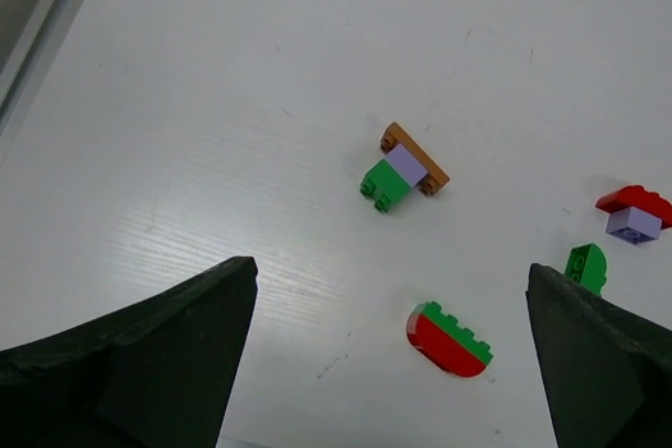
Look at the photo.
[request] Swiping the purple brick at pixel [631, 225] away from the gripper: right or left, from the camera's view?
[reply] right
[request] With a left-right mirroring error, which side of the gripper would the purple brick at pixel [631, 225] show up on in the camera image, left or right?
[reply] left
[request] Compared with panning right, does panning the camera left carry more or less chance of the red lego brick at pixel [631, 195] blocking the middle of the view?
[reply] less
